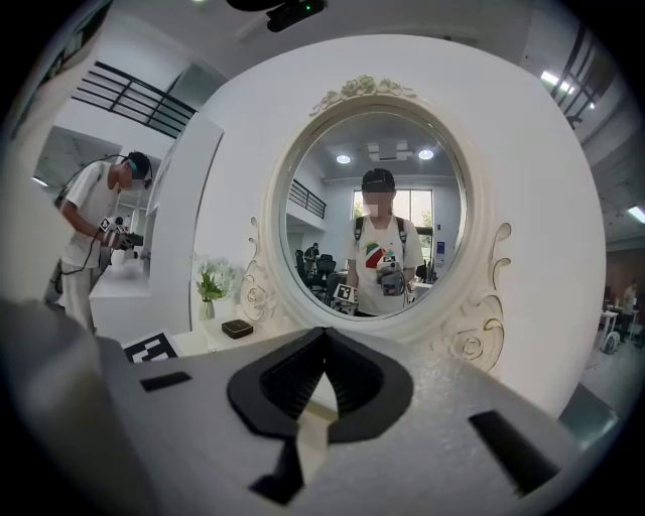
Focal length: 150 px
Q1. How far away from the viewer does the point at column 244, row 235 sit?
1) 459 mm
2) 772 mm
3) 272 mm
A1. 1)

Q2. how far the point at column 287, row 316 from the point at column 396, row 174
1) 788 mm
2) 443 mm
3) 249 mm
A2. 2)

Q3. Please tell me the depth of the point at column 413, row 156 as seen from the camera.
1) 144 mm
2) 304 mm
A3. 2)

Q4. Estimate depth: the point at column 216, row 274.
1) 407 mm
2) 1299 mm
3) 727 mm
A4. 1)

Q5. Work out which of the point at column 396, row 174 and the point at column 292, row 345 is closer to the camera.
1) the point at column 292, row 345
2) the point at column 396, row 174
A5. 1)

